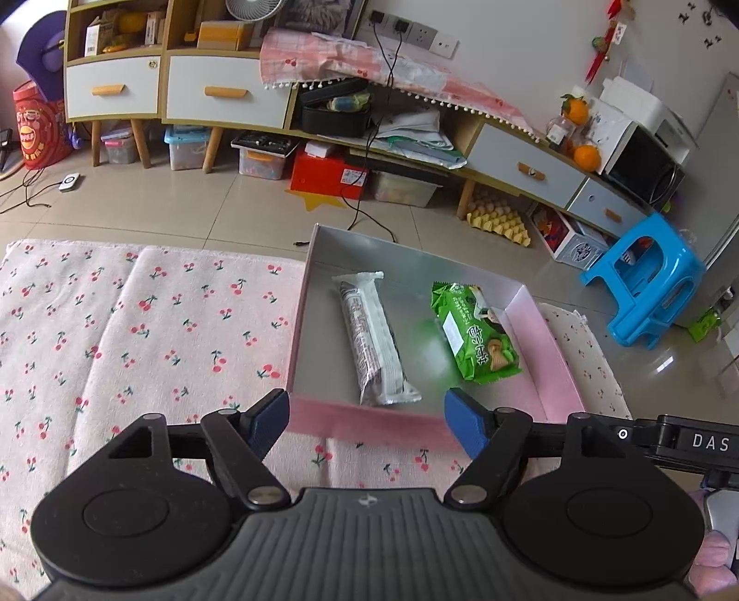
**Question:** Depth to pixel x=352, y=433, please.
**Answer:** It's 22 centimeters away.

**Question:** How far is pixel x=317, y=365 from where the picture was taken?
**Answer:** The camera is 27 centimeters from pixel x=317, y=365.

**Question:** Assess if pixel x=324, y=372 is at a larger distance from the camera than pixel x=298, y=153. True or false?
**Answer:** false

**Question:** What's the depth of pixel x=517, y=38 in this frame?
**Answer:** Approximately 83 centimeters.

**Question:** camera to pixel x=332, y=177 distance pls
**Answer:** Roughly 98 centimeters from the viewpoint.

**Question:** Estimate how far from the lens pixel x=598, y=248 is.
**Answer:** The camera is 119 centimeters from pixel x=598, y=248.

